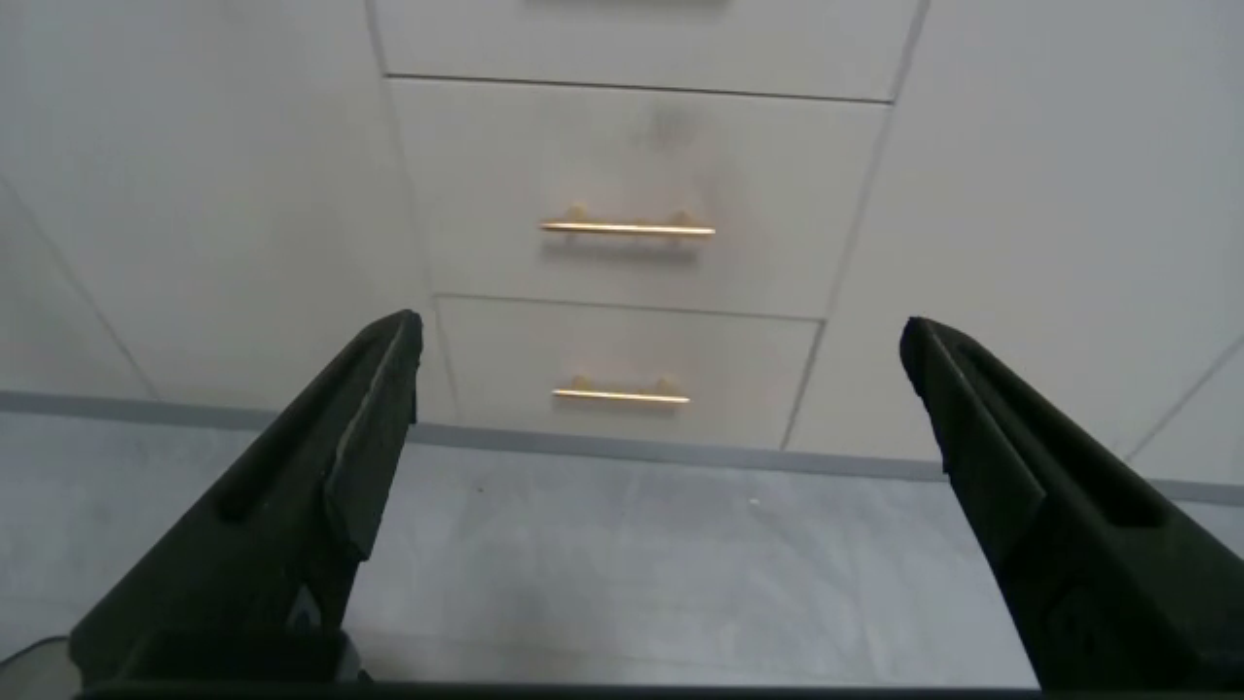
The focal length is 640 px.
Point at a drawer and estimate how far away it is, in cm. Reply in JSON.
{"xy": [727, 360], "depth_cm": 71.9}
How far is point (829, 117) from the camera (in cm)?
51.3
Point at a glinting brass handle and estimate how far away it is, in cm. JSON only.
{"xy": [576, 222], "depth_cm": 59.3}
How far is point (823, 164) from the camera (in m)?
0.542
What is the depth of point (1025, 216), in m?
0.567
